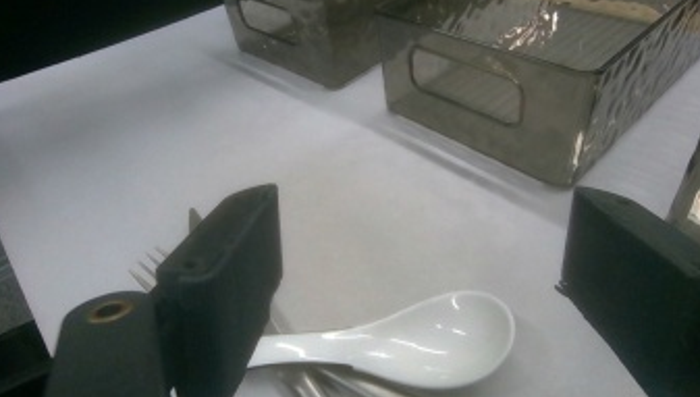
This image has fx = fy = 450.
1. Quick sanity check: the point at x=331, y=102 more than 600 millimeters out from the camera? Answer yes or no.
No
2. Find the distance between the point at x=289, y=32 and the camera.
372 millimeters
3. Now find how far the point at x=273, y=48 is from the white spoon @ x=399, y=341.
302 millimeters
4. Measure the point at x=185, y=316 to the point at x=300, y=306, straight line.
161 millimeters
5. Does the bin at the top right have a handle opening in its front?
Yes, its front has a rounded handle opening.
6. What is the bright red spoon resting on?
The spoon is white, not bright red, and it rests on other cutlery on a white surface.
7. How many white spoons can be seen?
One white spoon
